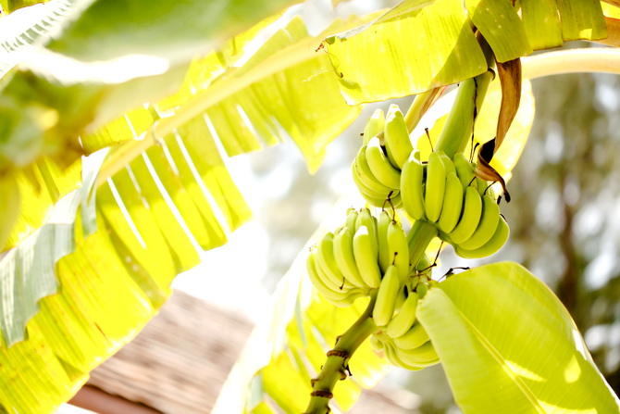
Question: What would a ruler say the banana bunch located at (453, 203) is, lengthwise? [cm] Return JSON.
Answer: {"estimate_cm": 22}

Question: Width of the unripe banana located at (434, 187) please. [cm] Return JSON.
Answer: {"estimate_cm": 3}

Question: Whats the length of the unripe banana located at (434, 187)
[cm] Return JSON.
Answer: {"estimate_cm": 12}

Question: Estimate how far from the lens the unripe banana located at (434, 187) is. [cm] Return JSON.
Answer: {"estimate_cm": 169}

Question: Jaw opening for the banana stem located at (464, 114)? [cm] Return JSON.
Answer: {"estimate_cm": 4}

